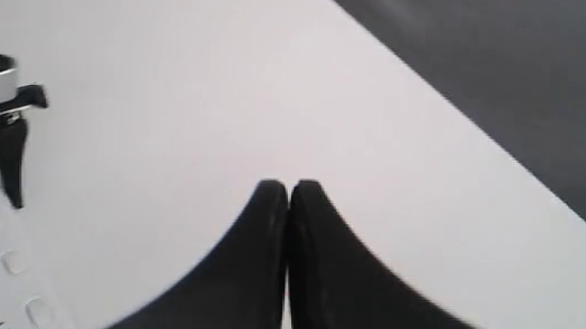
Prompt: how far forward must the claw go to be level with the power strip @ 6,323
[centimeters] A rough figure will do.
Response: Close to 20 centimeters.

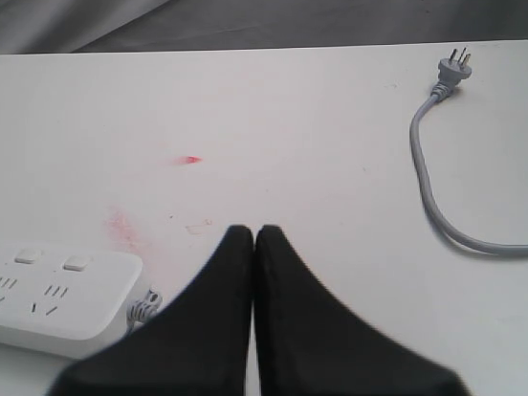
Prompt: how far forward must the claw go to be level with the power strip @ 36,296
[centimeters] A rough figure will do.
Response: Close to 16 centimeters.

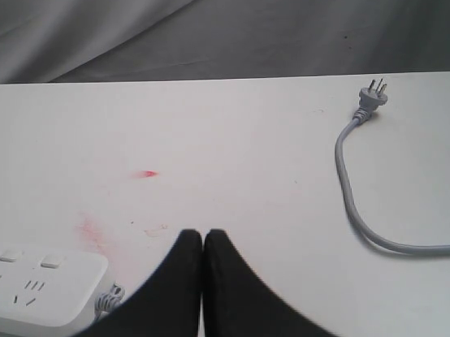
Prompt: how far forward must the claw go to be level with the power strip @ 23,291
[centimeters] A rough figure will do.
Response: Close to 16 centimeters.

